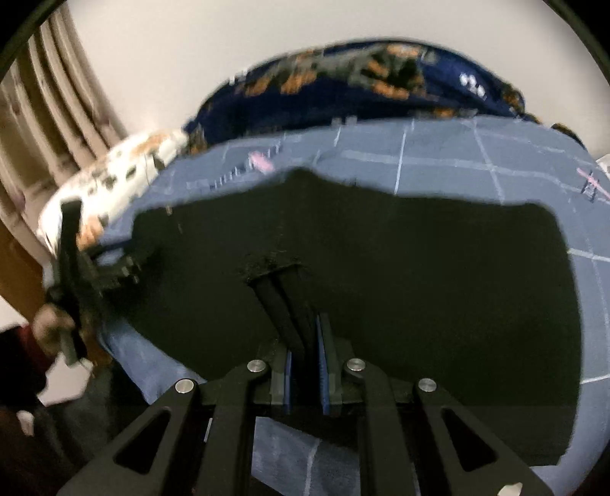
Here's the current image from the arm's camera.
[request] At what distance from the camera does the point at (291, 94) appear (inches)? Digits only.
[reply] 14.0
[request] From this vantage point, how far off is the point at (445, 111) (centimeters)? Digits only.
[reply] 29.8
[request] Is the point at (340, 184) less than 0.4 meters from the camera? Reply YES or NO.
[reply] YES
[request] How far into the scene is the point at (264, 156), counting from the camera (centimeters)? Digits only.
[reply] 37.2
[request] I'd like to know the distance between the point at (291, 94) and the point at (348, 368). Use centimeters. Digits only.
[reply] 44.2
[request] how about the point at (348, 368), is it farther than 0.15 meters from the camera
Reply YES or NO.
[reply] NO
